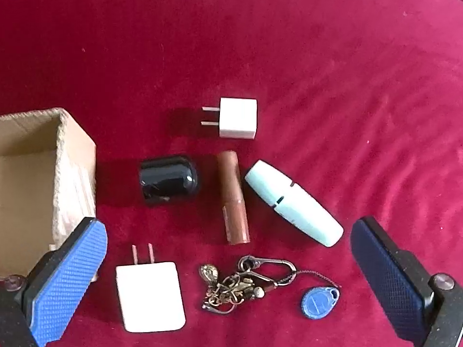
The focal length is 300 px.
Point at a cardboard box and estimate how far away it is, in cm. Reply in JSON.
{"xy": [76, 165], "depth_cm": 18.8}
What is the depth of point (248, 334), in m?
0.190
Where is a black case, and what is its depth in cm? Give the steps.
Position in the image: (168, 180)
Edge pixels: (140, 183), (197, 172)
Span in pixels = √((197 − 140)² + (183 − 172)²) = 58 px
Real span ≈ 4.2 cm
Depth = focal length × real span / span in pixels = 300 × 4.2 / 58 = 21.7 cm
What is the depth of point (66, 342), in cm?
17.1
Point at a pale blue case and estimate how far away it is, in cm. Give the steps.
Position in the image: (291, 201)
Edge pixels: (282, 217), (305, 191)
Span in pixels = √((305 − 282)² + (217 − 191)²) = 35 px
Real span ≈ 2.6 cm
Depth = focal length × real span / span in pixels = 300 × 2.6 / 35 = 22.3 cm
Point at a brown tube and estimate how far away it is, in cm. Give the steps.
Position in the image: (233, 197)
Edge pixels: (226, 151), (239, 244)
Span in pixels = √((239 − 226)² + (244 − 151)²) = 94 px
Real span ≈ 7.2 cm
Depth = focal length × real span / span in pixels = 300 × 7.2 / 94 = 23.0 cm
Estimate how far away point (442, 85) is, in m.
0.291
